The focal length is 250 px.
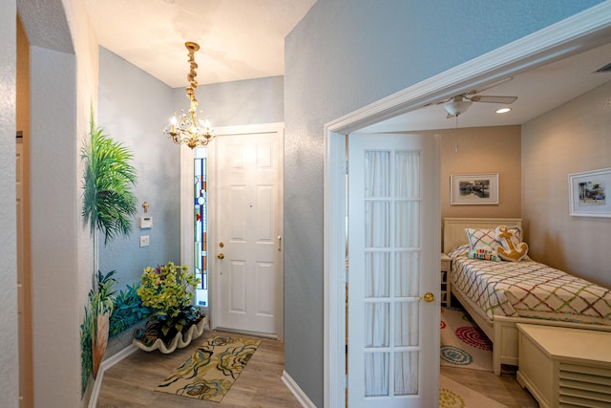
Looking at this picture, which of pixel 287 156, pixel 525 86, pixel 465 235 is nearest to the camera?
pixel 287 156

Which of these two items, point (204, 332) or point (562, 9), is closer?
point (562, 9)

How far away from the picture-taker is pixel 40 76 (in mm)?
1426

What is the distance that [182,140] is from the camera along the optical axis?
2408mm

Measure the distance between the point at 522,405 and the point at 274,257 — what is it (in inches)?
96.5

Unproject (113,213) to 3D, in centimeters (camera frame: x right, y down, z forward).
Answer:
(-175, 9, 230)

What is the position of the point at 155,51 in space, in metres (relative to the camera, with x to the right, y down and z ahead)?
(-1.44, -1.47, 2.43)

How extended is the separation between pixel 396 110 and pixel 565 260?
386 centimetres

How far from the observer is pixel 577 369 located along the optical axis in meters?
1.75

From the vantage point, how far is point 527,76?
104 inches

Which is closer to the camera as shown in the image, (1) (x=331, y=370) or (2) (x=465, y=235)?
(1) (x=331, y=370)

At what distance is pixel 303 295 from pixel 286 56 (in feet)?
6.70

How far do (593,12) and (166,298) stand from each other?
10.5 ft

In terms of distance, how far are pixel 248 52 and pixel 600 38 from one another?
244cm

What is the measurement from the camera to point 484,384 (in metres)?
2.19

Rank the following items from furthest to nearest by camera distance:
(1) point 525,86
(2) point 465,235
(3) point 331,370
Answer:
(2) point 465,235, (1) point 525,86, (3) point 331,370

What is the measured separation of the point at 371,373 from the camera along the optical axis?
1830mm

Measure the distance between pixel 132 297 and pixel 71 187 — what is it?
1598mm

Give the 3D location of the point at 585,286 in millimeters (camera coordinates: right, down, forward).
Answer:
(2657, 779, 2396)

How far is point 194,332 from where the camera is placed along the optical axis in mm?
2719

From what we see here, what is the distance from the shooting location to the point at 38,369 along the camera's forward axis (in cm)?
142

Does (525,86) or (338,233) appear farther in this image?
(525,86)

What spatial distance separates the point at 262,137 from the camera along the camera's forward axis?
2.95 metres
